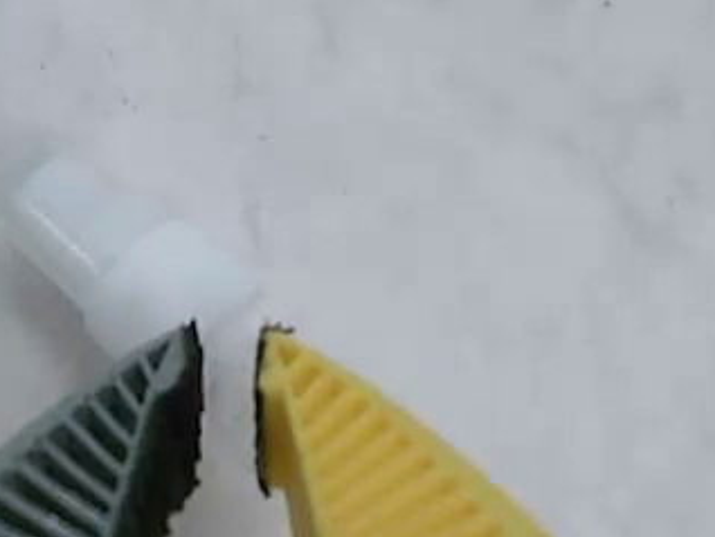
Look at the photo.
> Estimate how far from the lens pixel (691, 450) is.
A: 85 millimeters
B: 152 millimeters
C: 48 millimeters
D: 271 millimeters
B
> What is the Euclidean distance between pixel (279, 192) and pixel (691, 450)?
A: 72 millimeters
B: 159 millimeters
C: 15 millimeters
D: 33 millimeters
A
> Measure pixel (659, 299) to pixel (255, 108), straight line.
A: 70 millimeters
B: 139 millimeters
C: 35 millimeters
A
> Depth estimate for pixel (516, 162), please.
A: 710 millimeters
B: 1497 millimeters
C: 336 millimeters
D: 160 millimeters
D
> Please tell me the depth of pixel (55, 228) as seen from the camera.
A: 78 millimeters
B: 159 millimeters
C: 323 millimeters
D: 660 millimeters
B
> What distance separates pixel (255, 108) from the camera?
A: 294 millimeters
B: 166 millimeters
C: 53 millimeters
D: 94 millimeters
B
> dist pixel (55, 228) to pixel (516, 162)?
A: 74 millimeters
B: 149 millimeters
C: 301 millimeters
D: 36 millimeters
A
